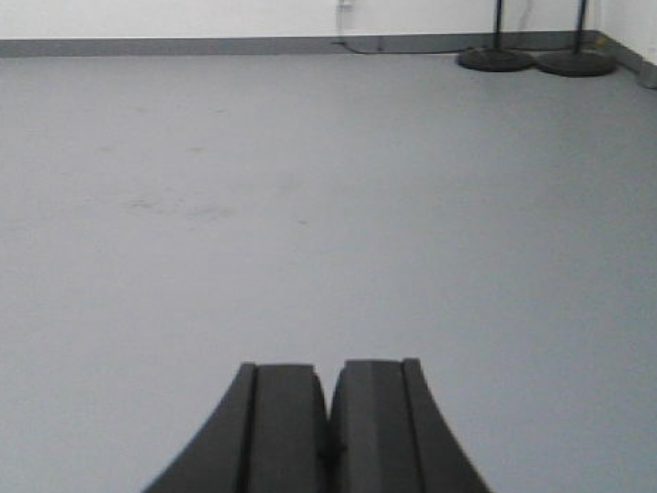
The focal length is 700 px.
Q1. Guess how far pixel (251,194) is from the lens.
A1. about 2.29 m

Q2. which one is more distant pixel (608,429) or pixel (102,244)
A2. pixel (102,244)

Q3. Report the depth value at pixel (224,184).
A3. about 2.36 m

Q4. What's the 3D distance pixel (608,429) to pixel (162,2)?
A4. about 3.33 m

Q5. Camera-to-pixel (162,2) range?
A5. about 3.82 m

Q6. Based on this photo, what's the distance between pixel (251,194) and pixel (265,193)?
A6. about 0.05 m

Q7. Compute the depth of pixel (265,193) in camera coordinates.
A7. about 2.30 m

Q8. From the camera, how far is pixel (306,204)?
A8. about 2.21 m

